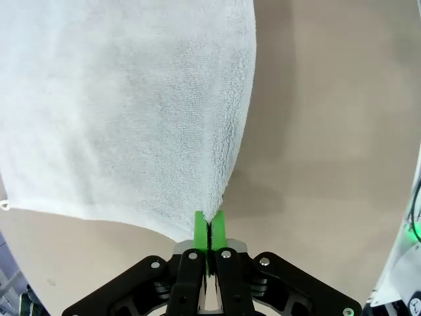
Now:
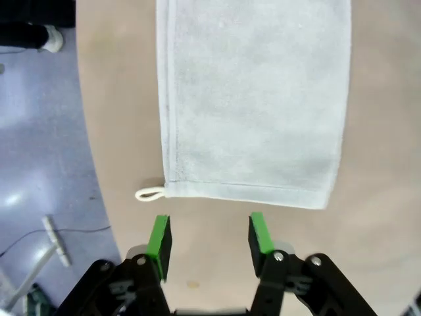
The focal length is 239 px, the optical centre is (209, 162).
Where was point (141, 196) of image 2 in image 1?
[1, 203]
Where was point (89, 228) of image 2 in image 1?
hidden
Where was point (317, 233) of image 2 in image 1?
[112, 260]
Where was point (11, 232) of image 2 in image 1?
hidden
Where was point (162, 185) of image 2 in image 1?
[7, 198]
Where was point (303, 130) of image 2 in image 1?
[57, 156]
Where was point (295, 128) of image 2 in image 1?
[52, 155]
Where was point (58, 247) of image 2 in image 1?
hidden
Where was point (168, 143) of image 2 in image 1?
[0, 165]
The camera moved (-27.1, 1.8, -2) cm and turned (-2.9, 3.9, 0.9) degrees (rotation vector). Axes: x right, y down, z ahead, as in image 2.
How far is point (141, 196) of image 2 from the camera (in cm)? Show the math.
Same point in image 1: (1, 203)
Lens distortion: too large to triangulate
Estimated depth ≈ 27.2 cm
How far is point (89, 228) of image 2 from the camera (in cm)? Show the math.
Same point in image 1: hidden, so can't triangulate
Estimated depth ≈ 149.0 cm
